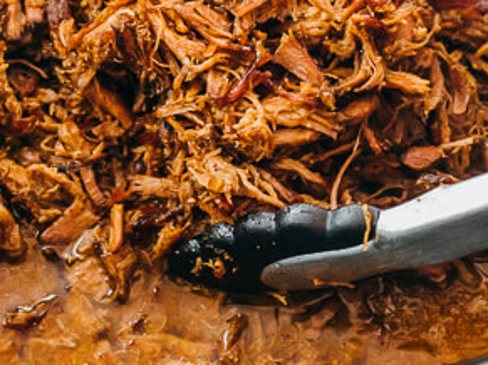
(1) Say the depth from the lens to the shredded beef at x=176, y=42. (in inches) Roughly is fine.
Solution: 17 in
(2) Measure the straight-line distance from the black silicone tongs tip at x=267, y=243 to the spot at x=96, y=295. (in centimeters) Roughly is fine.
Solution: 5 cm
